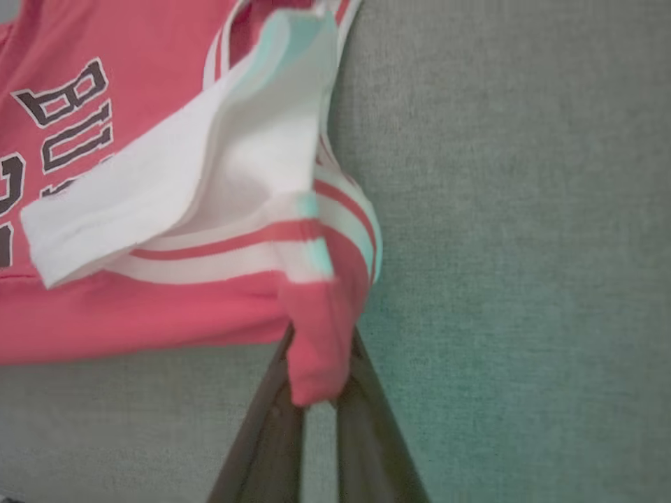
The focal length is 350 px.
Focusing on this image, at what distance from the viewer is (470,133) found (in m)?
0.145

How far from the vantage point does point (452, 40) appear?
6.07 inches

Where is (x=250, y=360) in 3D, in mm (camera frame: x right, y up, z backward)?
(-39, -50, -154)

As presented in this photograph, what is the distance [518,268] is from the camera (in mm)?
134

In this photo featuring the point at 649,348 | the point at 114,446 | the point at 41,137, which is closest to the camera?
the point at 649,348

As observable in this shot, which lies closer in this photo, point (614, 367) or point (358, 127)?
point (614, 367)

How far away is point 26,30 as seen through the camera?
0.212m

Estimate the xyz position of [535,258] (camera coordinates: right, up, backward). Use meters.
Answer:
(0.075, -0.003, -0.134)

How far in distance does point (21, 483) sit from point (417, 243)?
0.286 m

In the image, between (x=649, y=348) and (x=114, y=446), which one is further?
(x=114, y=446)

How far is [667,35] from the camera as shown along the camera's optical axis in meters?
0.136

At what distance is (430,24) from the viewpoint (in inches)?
6.21

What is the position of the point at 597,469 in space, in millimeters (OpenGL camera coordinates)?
(95, -79, -120)

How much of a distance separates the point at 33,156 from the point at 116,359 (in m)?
0.131

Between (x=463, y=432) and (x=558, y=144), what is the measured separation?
11.7 cm

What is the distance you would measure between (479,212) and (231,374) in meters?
0.129

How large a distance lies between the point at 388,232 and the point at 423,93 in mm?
61

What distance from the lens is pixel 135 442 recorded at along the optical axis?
167mm

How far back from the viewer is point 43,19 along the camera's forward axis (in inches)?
8.35

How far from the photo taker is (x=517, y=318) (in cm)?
13.2

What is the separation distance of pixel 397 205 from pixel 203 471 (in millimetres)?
158

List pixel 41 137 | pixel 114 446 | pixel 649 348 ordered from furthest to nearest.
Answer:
pixel 41 137 → pixel 114 446 → pixel 649 348

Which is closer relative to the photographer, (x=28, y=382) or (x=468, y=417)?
(x=468, y=417)
